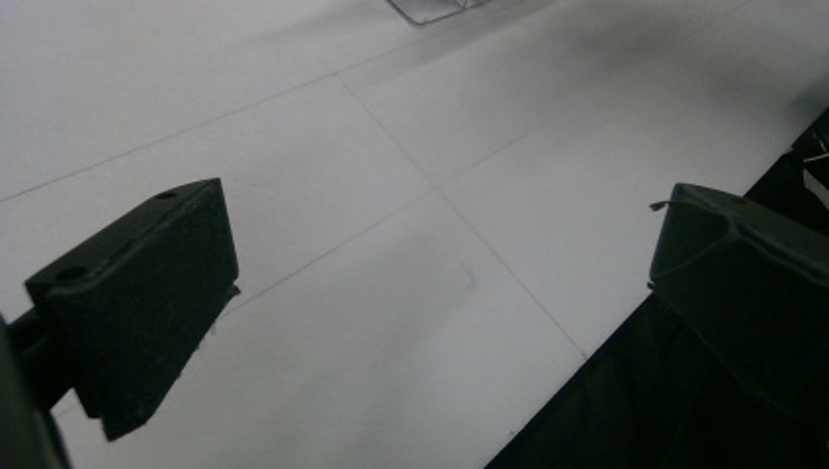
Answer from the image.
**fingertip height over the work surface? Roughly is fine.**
3 inches

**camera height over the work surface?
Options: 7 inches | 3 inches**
7 inches

